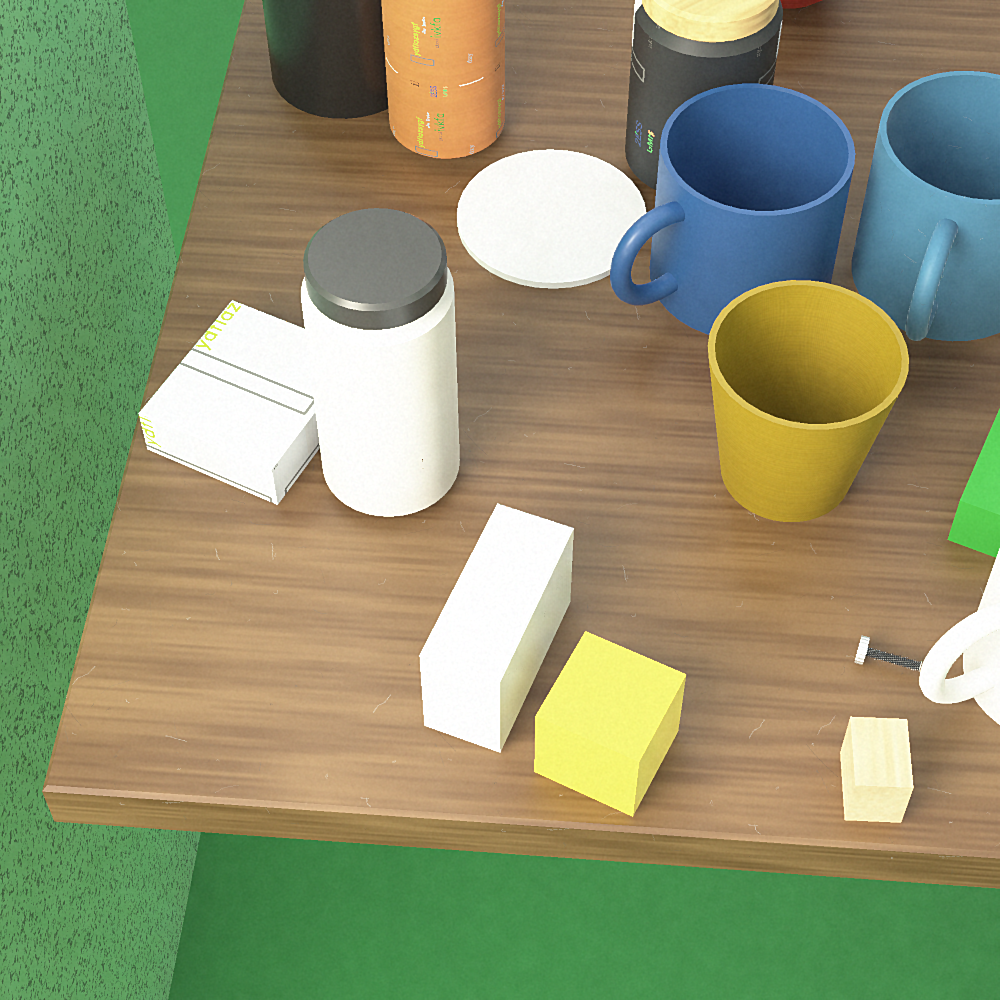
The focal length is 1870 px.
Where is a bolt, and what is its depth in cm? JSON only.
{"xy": [883, 656], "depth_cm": 78.6}
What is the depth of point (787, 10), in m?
1.056
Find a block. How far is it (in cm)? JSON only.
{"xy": [876, 769], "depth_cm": 73.0}
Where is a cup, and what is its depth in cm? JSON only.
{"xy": [800, 379], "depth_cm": 85.2}
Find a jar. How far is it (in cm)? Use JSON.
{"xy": [382, 360], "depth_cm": 75.1}
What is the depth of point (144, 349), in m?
1.304
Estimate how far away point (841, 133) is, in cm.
87.4
